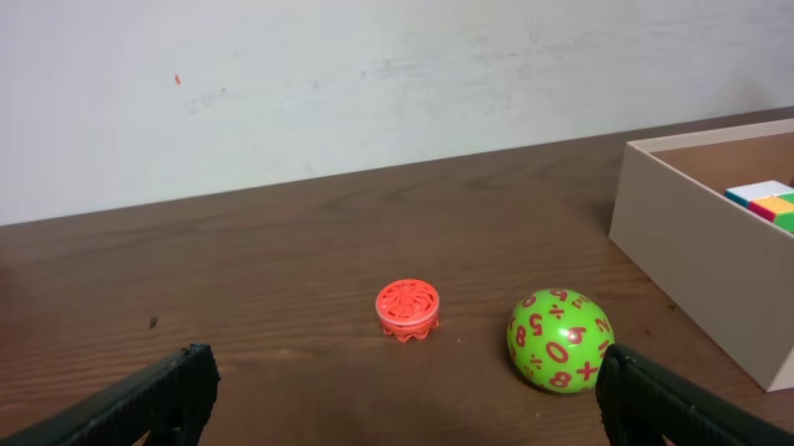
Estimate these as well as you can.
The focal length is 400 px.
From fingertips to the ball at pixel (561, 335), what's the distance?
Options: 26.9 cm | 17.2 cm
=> 17.2 cm
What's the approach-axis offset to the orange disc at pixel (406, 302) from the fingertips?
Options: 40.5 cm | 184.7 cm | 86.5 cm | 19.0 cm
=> 19.0 cm
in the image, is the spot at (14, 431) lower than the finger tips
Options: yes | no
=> yes
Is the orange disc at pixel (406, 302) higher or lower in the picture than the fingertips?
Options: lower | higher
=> higher
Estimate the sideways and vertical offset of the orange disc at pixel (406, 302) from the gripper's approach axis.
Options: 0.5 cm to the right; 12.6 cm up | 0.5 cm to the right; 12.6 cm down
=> 0.5 cm to the right; 12.6 cm down
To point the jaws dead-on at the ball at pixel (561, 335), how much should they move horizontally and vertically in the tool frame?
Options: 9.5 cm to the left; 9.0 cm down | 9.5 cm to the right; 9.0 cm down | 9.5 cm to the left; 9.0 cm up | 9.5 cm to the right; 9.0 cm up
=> 9.5 cm to the right; 9.0 cm down
